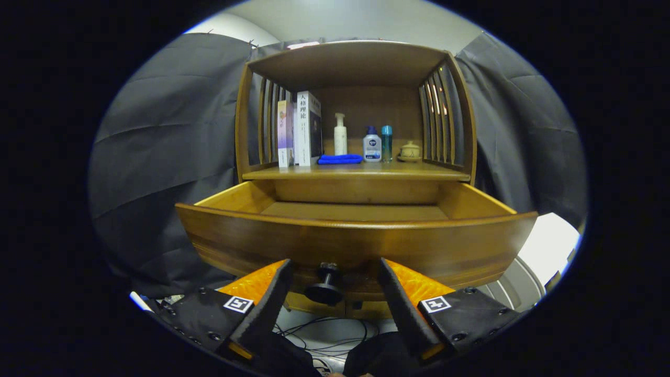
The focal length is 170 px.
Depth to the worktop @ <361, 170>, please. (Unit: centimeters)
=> 35.2 cm.
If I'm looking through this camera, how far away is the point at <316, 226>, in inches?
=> 5.7 in.
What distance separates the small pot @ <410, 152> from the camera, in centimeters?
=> 52.1 cm.
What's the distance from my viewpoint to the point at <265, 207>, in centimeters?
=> 43.7 cm.
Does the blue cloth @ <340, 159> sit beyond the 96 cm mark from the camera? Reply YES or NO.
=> NO.
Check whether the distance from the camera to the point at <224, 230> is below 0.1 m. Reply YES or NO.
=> NO.
